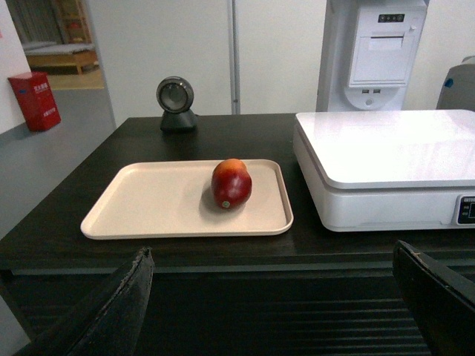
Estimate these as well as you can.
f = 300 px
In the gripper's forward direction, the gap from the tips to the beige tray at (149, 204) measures thirty-two centimetres.
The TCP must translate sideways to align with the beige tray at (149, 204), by sixteen centimetres to the left.
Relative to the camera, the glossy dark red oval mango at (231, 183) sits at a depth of forty-four centimetres.
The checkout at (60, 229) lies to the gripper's left.
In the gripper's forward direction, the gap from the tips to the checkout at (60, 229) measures twenty-seven centimetres.
